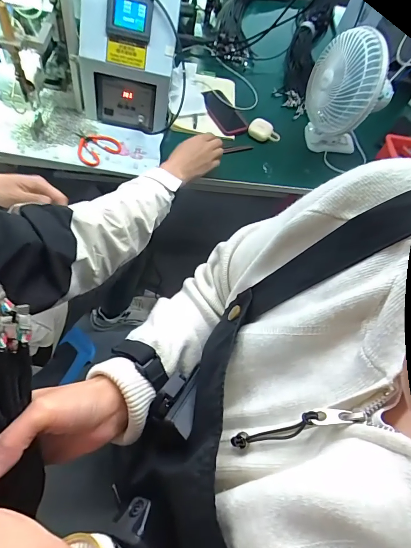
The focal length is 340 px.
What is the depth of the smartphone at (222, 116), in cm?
90.4
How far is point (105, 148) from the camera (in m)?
0.775
